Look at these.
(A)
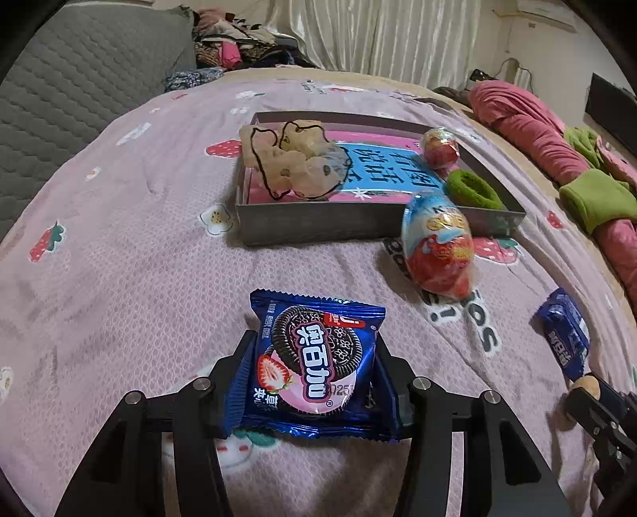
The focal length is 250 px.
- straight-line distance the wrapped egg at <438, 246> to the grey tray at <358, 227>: 7 centimetres.
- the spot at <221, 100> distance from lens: 41 centimetres.
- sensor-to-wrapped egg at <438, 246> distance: 13 centimetres.
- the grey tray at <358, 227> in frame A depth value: 18 centimetres.
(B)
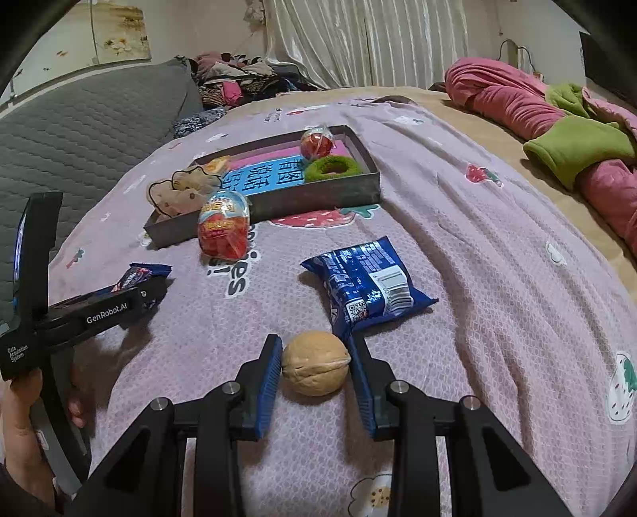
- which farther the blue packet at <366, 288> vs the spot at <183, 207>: The spot at <183, 207>.
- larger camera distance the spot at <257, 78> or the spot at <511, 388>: The spot at <257, 78>.
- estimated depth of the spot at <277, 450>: 10 centimetres.
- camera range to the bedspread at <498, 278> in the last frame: 15 centimetres.
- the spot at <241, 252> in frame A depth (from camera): 17 centimetres.
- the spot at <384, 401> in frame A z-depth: 8 centimetres.
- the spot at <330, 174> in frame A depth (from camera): 19 centimetres.
